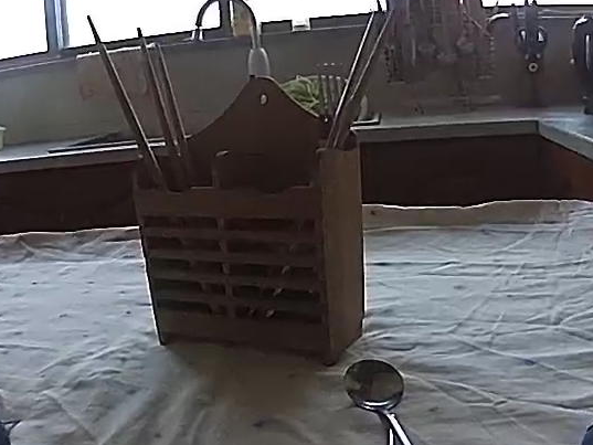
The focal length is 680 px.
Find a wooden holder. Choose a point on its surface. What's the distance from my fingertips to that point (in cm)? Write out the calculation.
Where the fingertips would meet: pixel (297, 407), depth ≈ 12.9 cm
Wooden holder: pixel (255, 256), depth ≈ 44.9 cm
Ahead = object depth − fingertip depth = 44.9 − 12.9 = 32.0 cm
Right of the fingertips ≈ -2.5 cm
Down from the fingertips ≈ -1.2 cm
Distance = √(ahead² + right² + down²) = √(32.0² + (-2.5)² + (-1.2)²) = 32.1 cm
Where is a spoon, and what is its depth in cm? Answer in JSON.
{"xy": [372, 381], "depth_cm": 38.1}
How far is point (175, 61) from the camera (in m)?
2.036
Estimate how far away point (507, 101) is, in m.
1.782
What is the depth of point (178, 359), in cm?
46.2
